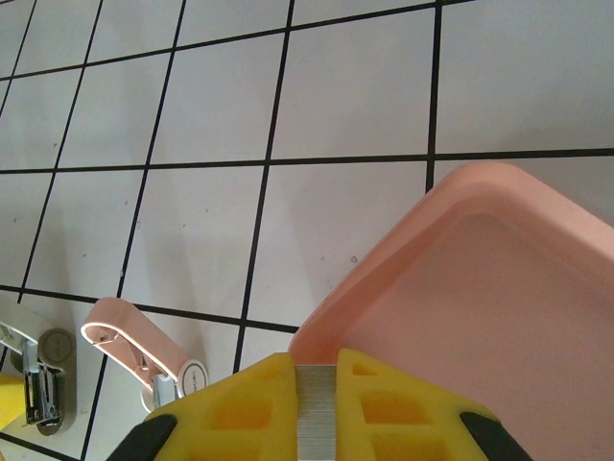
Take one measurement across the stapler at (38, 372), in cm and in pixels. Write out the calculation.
Real span ~ 7.7 cm
Endpoints: (37, 315), (40, 432)
Apparent span = sqrt((40 - 37)**2 + (432 - 315)**2) = 117 px
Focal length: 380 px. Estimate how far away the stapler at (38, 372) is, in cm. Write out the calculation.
Distance from the camera = focal length * real span / apparent span = 380 * 7.7 / 117 = 25.0 cm
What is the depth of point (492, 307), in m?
0.18
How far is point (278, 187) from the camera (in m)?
0.23
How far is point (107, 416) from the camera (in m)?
0.24
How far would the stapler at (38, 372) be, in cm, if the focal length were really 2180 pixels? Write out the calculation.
Distance from the camera = focal length * real span / apparent span = 2180 * 7.7 / 117 = 143.5 cm
